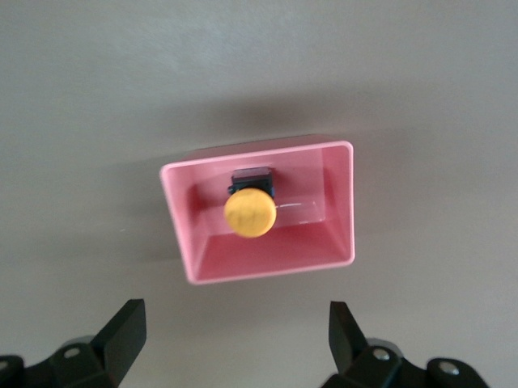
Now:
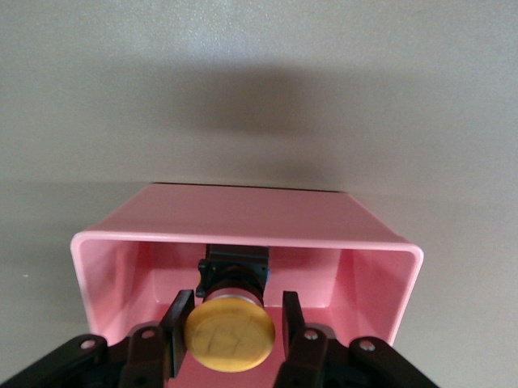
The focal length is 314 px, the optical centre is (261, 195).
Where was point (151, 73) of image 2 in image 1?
[183, 82]
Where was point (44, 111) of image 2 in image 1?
[126, 118]
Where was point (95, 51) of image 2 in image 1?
[151, 76]
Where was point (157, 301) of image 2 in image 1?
[208, 234]
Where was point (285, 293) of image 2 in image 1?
on the gripper
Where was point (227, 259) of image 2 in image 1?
[246, 180]
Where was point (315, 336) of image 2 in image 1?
on the gripper
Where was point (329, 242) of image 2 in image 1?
[297, 148]
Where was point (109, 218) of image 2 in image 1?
[178, 161]
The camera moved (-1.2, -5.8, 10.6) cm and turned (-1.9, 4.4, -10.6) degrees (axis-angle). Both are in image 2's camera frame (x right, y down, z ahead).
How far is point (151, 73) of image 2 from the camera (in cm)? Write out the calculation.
In image 1: (183, 82)
Lens distortion: small
Without the rotation = (183, 82) rotated by (1.9, -4.4, 10.6) degrees = (180, 53)
Shift in x = 180 - 151 = 29 px
Pixels from centre = 180 - 261 = -81 px
Depth = (focal length * move right - pixels from centre * move ahead) / shift = (314 * (-1.2) - (-81) * 10.6) / 29 = (-376.8 - (-858.6)) / 29 = 481.8 / 29 = 16.6 cm
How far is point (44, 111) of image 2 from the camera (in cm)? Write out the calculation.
In image 1: (126, 118)
Lens distortion: small
Without the rotation = (126, 118) rotated by (1.9, -4.4, 10.6) degrees = (113, 77)
Shift in x = 113 - 44 = 69 px
Pixels from centre = 113 - 261 = -148 px
Depth = (focal length * move right - pixels from centre * move ahead) / shift = (314 * (-1.2) - (-148) * 10.6) / 69 = (-376.8 - (-1568.8)) / 69 = 1192 / 69 = 17.3 cm
